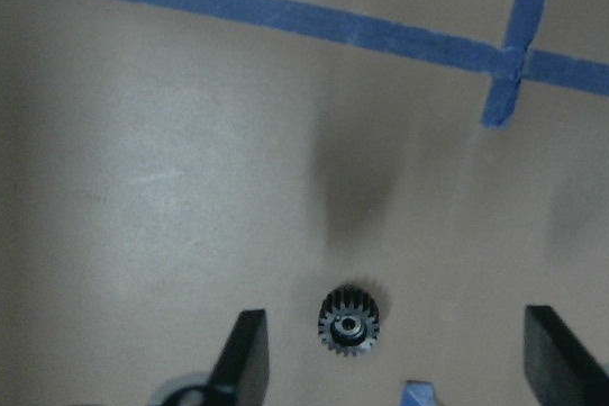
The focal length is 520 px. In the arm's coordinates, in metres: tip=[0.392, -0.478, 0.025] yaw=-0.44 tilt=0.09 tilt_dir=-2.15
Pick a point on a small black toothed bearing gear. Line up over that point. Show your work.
Small black toothed bearing gear: pixel (348, 318)
Going straight down, the gripper lands at: (389, 287)
Gap right in the picture ≈ -0.015 m
Gap up in the picture ≈ -0.009 m
Picture right, in the arm's axes = (cos(yaw), sin(yaw)) = (cos(-0.44), sin(-0.44)) = (0.905, -0.426)
Picture up, in the arm's axes = (-sin(yaw), cos(yaw)) = (0.426, 0.905)
Move = gap right × picture right + gap up × picture up = -0.015 × (0.905, -0.426) + (-0.009) × (0.426, 0.905) = (-0.017, -0.002) m
Goal = tip + move = (0.392, -0.478) + (-0.017, -0.002) = (0.375, -0.480) m
Distance to move = √((-0.017)² + (-0.002)²) = 0.017 m
Lined up before moving (within 0.02 m)? 0.017 < 0.02, so yes
